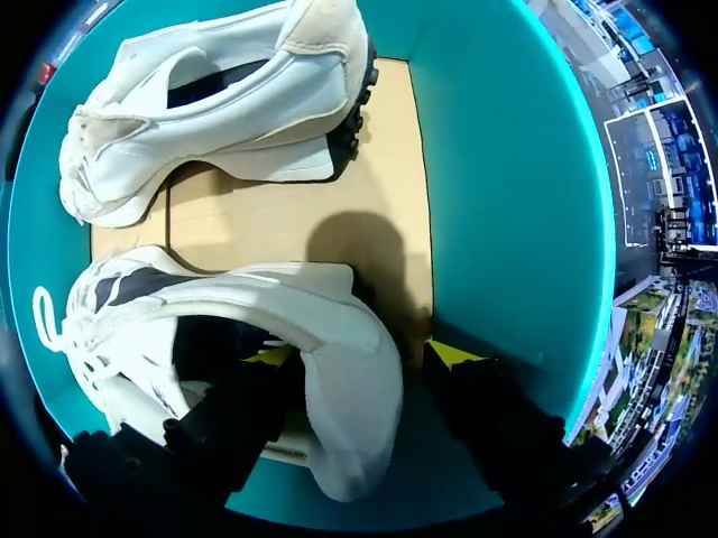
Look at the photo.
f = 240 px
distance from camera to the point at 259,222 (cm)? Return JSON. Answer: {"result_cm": 15.5}
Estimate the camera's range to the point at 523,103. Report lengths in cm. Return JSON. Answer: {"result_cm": 6.2}
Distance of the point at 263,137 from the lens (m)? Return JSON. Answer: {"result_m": 0.094}
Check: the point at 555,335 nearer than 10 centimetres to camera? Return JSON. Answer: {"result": true}
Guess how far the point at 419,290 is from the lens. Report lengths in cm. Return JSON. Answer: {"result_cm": 17.4}
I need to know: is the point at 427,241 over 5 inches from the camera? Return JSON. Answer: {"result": true}
